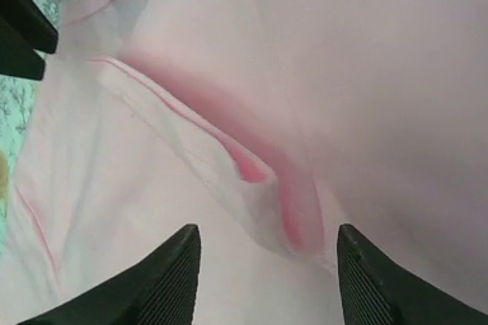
hand lined up w/ the puckered fold ridge near (278, 201) to within 4.6 cm? Reply YES or NO.
YES
From the tips of the fingers, how far forward along the approach axis is the puckered fold ridge near (278, 201) (cm)? Just the number.
3.9
